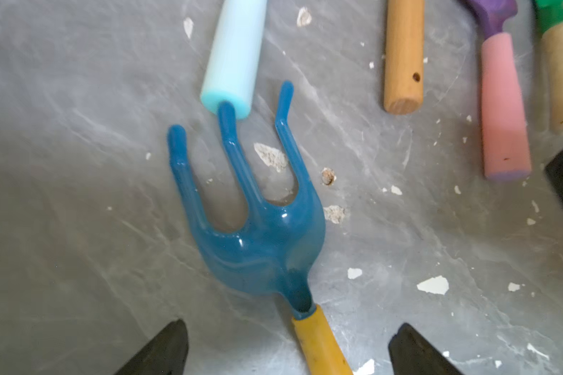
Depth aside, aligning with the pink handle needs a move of 0.16 m right and 0.06 m up.
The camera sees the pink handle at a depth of 0.17 m.
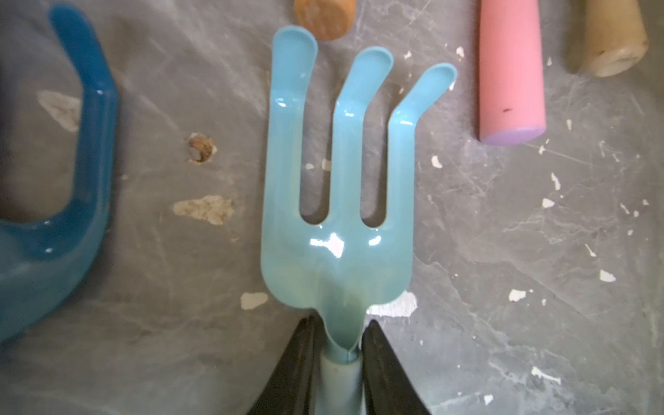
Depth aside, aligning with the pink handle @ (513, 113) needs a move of 0.08 m right and 0.07 m up.
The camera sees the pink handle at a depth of 0.10 m.
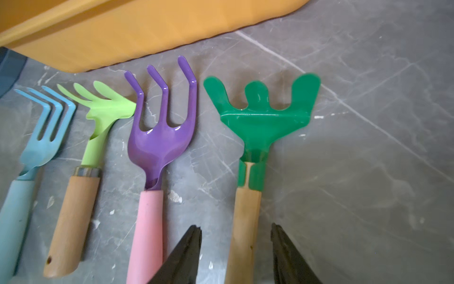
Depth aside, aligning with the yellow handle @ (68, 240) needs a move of 0.15 m left and 0.05 m down.
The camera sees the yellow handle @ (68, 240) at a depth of 0.14 m.
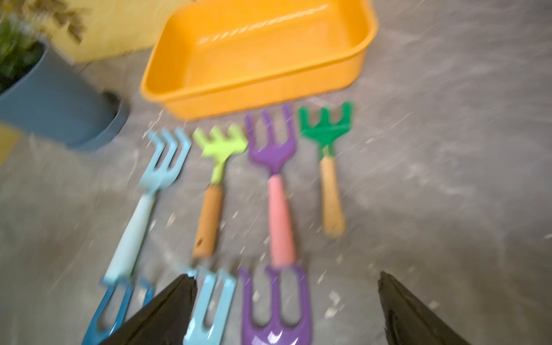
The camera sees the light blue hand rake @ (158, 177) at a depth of 0.30 m.
